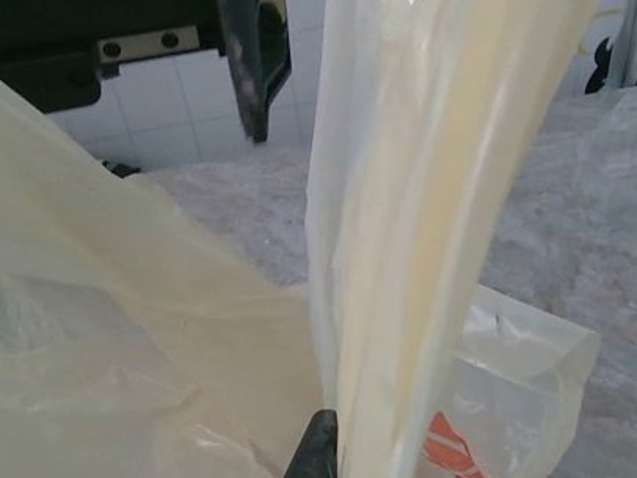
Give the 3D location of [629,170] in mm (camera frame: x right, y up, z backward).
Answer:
(329, 73, -636)

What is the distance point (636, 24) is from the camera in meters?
0.766

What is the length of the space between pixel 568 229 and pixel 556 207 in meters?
0.036

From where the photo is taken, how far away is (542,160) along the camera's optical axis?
26.34 inches

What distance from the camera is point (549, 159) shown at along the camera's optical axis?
670mm

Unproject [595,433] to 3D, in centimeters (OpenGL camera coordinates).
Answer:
(18.7, -13.1, -41.2)

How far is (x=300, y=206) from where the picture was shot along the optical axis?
656 mm

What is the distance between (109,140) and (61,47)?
0.622 metres

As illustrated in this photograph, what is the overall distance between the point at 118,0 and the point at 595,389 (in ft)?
1.333

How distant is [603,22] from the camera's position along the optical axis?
782mm

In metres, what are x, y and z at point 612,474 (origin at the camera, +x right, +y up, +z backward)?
(0.187, -0.150, -0.389)

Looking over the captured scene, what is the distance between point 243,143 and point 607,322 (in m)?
0.498

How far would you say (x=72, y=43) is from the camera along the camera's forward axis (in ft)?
0.611

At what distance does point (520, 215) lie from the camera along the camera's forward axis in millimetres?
600

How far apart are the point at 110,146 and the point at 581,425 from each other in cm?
62.4

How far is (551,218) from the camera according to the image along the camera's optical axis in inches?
23.31

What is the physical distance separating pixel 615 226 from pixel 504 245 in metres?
0.108

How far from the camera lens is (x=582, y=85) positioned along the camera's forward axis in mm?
834
